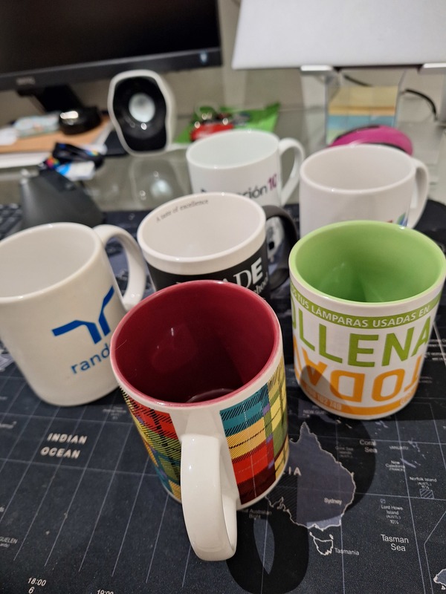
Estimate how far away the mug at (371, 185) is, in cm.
34.2
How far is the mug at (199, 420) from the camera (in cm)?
21.1
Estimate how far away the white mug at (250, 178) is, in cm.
40.3
